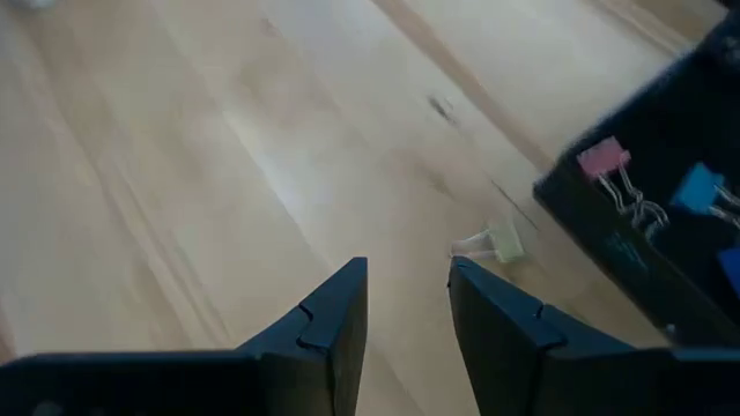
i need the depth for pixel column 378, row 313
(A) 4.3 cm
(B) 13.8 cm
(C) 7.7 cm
(B) 13.8 cm
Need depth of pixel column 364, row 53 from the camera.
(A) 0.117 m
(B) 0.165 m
(B) 0.165 m
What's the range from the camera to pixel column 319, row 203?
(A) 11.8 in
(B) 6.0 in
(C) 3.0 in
(B) 6.0 in
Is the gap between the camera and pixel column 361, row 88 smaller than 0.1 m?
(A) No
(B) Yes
(A) No
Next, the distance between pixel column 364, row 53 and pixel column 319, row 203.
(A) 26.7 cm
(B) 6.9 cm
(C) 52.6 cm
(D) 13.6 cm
(B) 6.9 cm
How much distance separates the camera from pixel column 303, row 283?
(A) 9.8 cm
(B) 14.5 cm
(B) 14.5 cm
